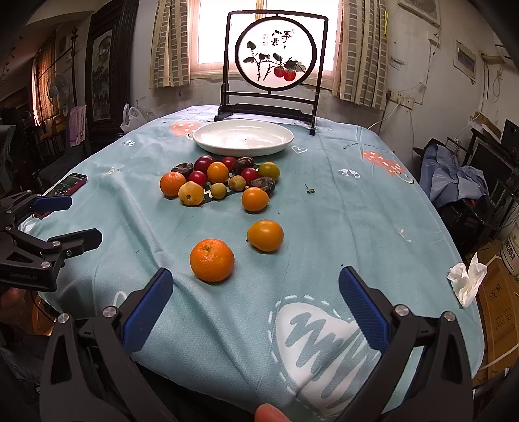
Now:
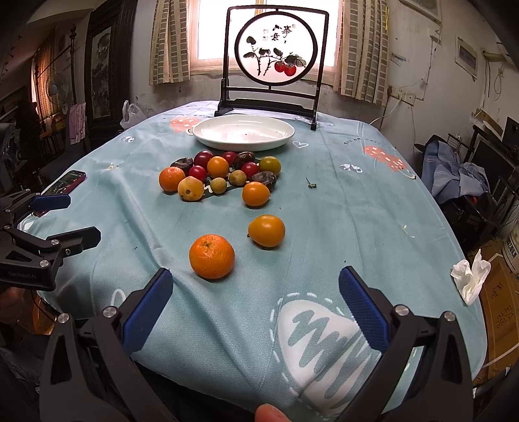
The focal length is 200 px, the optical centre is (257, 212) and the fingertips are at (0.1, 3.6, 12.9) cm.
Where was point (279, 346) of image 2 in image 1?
[277, 346]
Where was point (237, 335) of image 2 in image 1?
[236, 336]
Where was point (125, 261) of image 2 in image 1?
[126, 264]
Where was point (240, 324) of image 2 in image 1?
[239, 325]
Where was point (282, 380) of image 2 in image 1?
[279, 380]
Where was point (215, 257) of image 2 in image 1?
[214, 261]
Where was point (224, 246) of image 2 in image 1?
[224, 250]
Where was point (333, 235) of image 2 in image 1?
[330, 239]
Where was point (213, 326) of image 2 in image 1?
[213, 327]
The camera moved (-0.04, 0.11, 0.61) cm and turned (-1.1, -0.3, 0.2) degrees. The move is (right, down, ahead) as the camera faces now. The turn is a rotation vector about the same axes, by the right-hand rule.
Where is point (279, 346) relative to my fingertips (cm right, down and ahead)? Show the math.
Match in image 1: (277, 346)
Lens distortion: too large to triangulate
Estimated depth ≈ 13.1 cm
Right of the camera ≈ 1.8 cm
Down from the camera ≈ 10.5 cm
From the fingertips = (right, down, depth) − fingertips = (1.8, 10.5, 13.1) − (0.1, 3.6, 12.9) = (1.7, 6.9, 0.2) cm
Between the fingers? no
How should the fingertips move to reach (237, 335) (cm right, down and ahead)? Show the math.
Match in image 1: (236, 336)
Lens distortion: too large to triangulate
Estimated depth ≈ 13.1 cm
Right of the camera ≈ -1.5 cm
Down from the camera ≈ 9.4 cm
From the fingertips = (right, down, depth) − fingertips = (-1.5, 9.4, 13.1) − (0.1, 3.6, 12.9) = (-1.6, 5.8, 0.2) cm
Between the fingers? no
